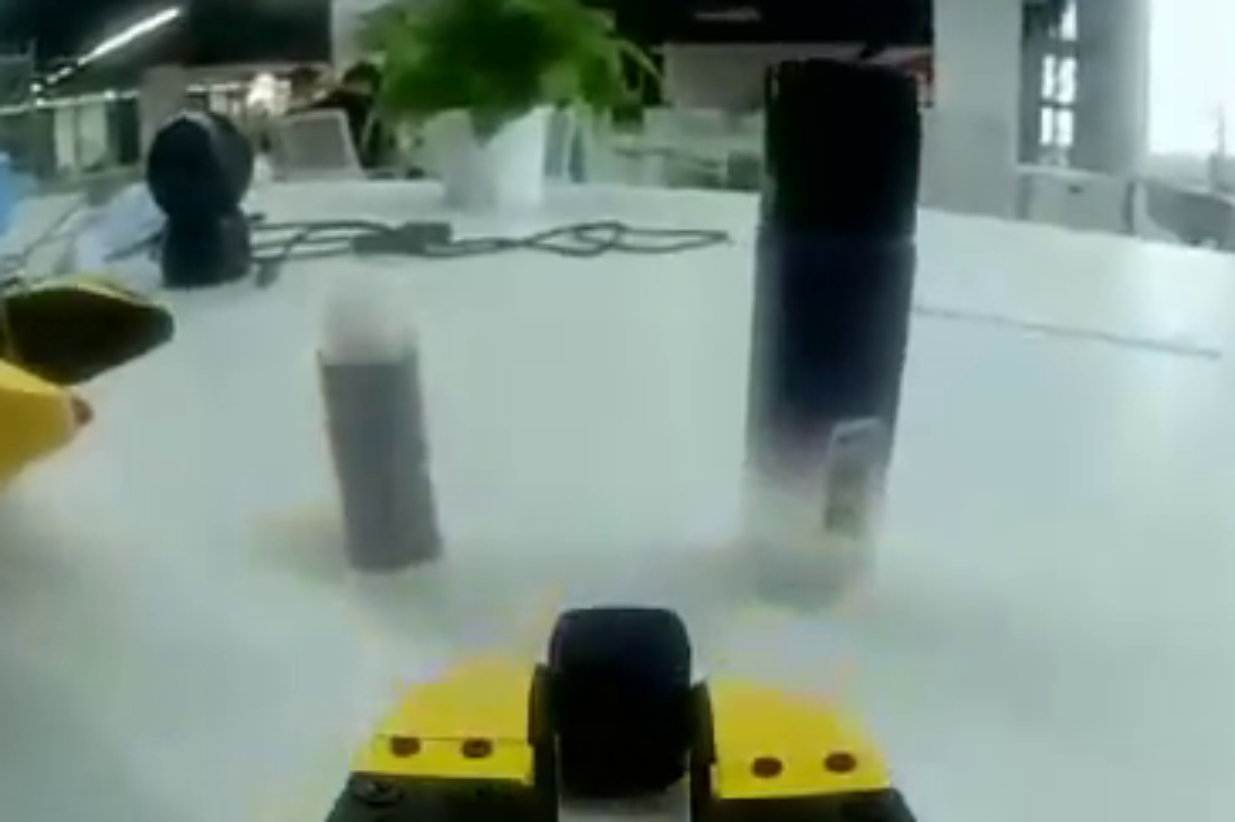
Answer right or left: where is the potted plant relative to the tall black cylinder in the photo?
left

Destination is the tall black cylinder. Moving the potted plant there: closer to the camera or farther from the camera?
closer

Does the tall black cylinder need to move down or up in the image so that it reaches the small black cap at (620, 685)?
down

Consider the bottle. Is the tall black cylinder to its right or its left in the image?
right

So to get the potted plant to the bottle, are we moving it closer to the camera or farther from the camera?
closer

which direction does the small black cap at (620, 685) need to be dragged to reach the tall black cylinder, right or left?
right

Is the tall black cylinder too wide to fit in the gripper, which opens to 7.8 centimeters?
no

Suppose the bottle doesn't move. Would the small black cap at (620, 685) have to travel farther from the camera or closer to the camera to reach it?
farther

